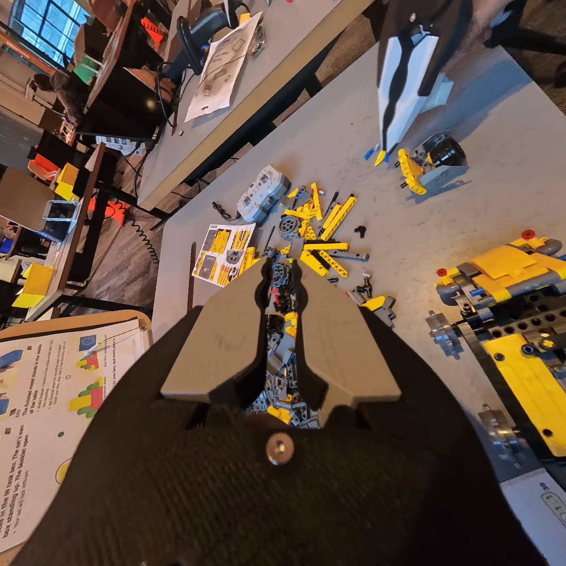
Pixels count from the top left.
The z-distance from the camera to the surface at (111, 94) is 70.3 centimeters.
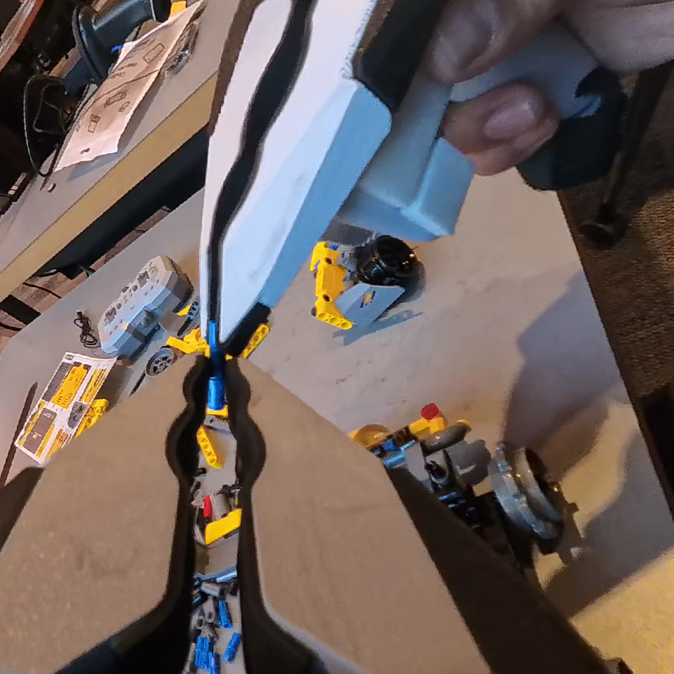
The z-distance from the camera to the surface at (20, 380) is 70.1 centimeters.
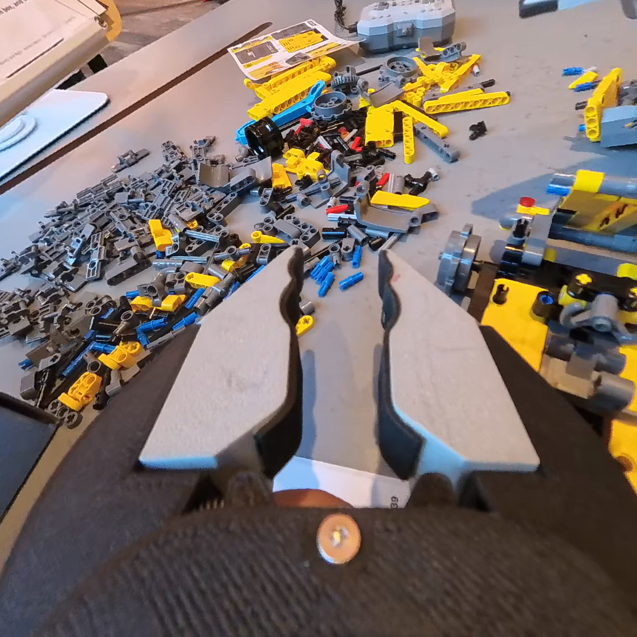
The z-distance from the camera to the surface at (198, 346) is 9.0 centimeters.
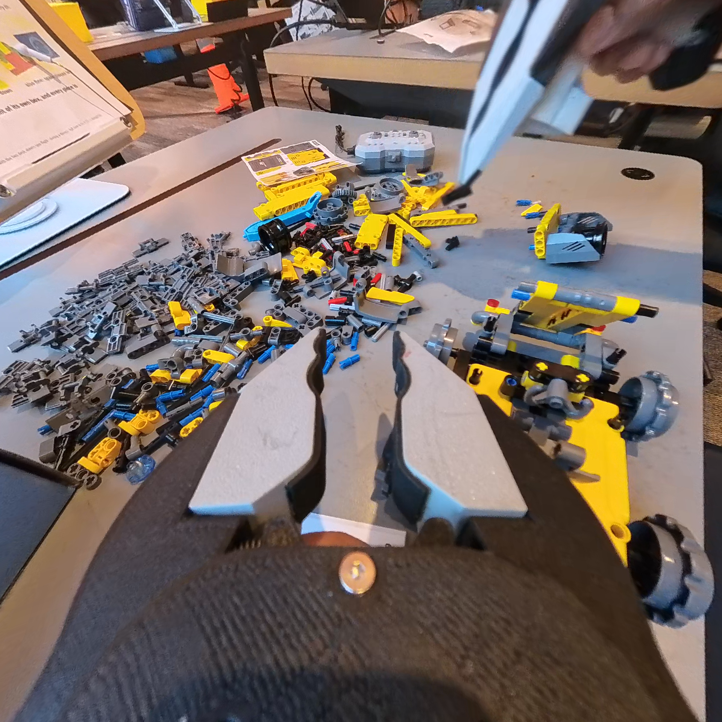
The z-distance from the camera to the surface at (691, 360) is 20.7 centimeters.
